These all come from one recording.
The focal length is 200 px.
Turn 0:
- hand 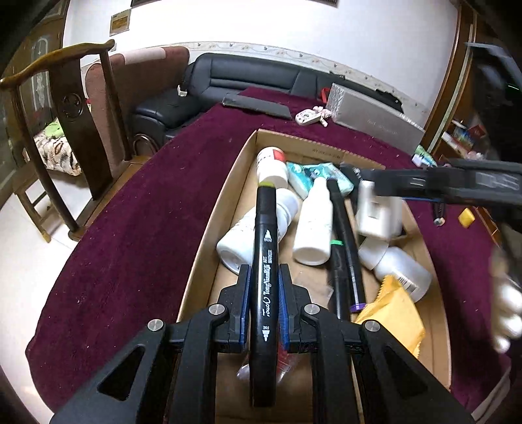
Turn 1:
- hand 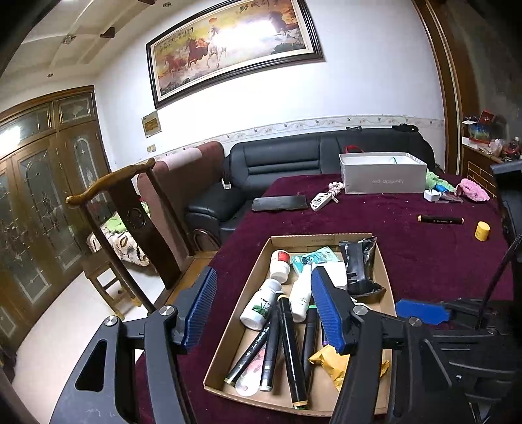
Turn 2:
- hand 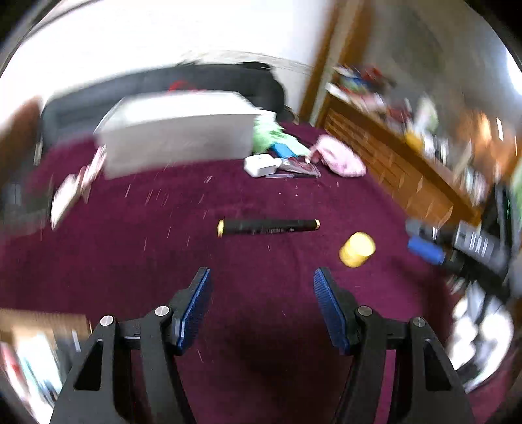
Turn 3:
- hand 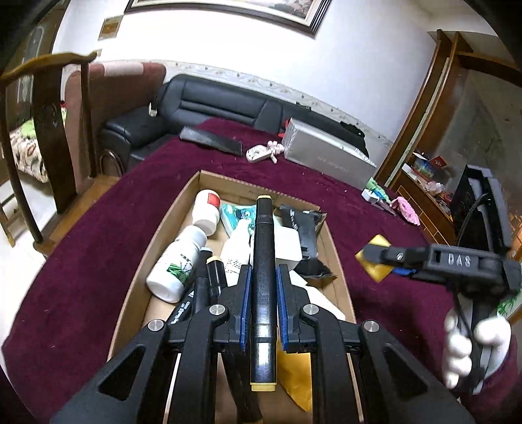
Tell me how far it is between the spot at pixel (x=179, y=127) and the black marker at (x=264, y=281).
About 1.429 m, straight-line.
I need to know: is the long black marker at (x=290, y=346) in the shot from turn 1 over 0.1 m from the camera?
yes
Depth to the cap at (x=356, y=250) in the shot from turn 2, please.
0.239 m.
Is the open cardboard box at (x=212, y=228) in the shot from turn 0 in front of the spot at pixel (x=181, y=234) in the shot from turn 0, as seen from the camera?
yes
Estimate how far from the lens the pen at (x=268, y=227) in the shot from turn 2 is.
0.265 m or so.
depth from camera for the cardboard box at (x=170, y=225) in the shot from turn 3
0.193 m, roughly.
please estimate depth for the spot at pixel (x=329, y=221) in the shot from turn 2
Close to 0.310 m.
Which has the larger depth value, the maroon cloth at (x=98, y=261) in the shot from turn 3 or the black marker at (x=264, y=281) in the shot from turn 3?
The farther one is the maroon cloth.
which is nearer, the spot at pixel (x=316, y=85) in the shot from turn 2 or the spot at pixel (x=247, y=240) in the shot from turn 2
The nearer one is the spot at pixel (x=247, y=240) in the shot from turn 2.
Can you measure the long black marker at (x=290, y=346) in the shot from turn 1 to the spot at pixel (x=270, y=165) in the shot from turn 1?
My estimate is 1.498 m.
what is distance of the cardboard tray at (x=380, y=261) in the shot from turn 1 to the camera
The camera is 0.259 m from the cardboard tray at (x=380, y=261) in the shot from turn 1.
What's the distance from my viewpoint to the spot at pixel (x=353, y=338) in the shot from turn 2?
Around 0.062 m.
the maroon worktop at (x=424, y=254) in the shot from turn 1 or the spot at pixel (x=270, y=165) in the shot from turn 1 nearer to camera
The maroon worktop at (x=424, y=254) in the shot from turn 1 is closer.
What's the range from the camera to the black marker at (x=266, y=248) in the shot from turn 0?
It's 0.107 m away.
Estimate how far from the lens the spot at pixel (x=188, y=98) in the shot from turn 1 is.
1.676 m or so.
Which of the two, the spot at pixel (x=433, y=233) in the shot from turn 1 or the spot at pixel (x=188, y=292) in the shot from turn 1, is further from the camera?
The spot at pixel (x=433, y=233) in the shot from turn 1.
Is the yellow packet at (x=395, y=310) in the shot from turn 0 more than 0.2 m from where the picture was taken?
no
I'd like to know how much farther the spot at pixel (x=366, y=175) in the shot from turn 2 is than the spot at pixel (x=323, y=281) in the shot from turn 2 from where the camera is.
That's about 0.347 m.
